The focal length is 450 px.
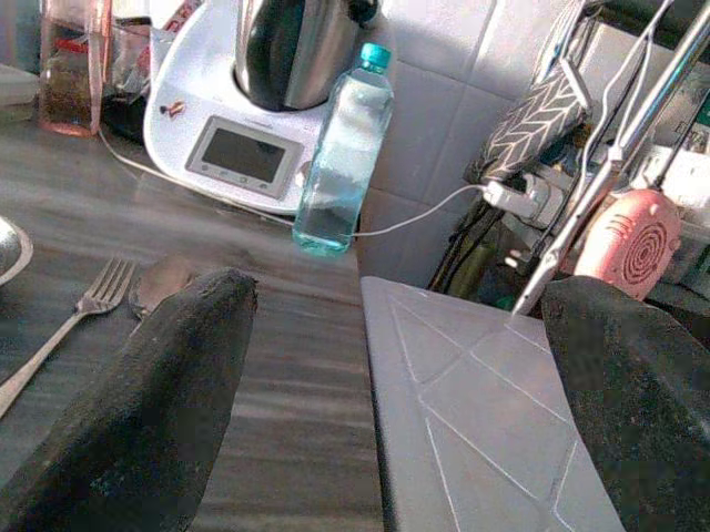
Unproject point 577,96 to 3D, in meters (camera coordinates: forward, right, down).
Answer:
(0.615, 0.307, -0.221)

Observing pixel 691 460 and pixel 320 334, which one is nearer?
pixel 691 460

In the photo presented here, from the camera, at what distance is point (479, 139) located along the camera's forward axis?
2.833 ft

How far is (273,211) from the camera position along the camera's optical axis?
544 mm

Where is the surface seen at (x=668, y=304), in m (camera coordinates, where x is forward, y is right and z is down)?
(0.564, 0.397, 0.060)

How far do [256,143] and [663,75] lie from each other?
45.2cm

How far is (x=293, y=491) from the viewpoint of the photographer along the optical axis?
0.221m

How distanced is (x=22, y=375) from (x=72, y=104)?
53.5 cm

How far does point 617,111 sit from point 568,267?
0.184m

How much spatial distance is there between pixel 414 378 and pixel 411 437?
6.9 cm

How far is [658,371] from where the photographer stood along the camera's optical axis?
6.7cm

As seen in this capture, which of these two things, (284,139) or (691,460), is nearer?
(691,460)

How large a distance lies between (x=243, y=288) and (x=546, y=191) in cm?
61.1

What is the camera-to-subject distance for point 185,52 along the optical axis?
1.949ft

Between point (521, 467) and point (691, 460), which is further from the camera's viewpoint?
point (521, 467)

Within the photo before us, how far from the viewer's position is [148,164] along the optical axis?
61.2 centimetres

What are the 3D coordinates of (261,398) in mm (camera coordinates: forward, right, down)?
(274, -58, 87)

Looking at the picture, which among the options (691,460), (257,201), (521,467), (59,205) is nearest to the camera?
(691,460)

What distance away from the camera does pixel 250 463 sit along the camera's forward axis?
0.748ft

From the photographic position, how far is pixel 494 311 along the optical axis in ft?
1.736

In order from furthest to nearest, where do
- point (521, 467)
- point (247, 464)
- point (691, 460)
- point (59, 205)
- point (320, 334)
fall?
point (59, 205)
point (320, 334)
point (521, 467)
point (247, 464)
point (691, 460)

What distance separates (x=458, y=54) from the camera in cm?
80.4

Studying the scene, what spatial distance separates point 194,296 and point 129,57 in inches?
30.48
